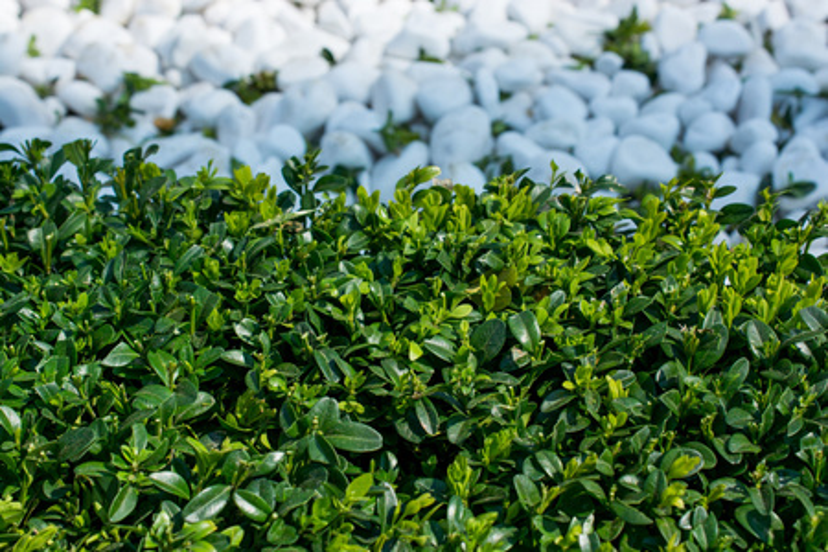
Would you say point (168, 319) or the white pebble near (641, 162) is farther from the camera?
Measured from the camera, the farther of point (168, 319) and the white pebble near (641, 162) is the white pebble near (641, 162).
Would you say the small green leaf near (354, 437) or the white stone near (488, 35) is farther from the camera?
Measured from the camera, the farther of the small green leaf near (354, 437) and the white stone near (488, 35) is the white stone.
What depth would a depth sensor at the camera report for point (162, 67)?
As far as I can tell, point (162, 67) is 111.4 centimetres from the camera.
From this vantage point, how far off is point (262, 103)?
Measured from the camera, point (262, 103) is 106.2 centimetres away.
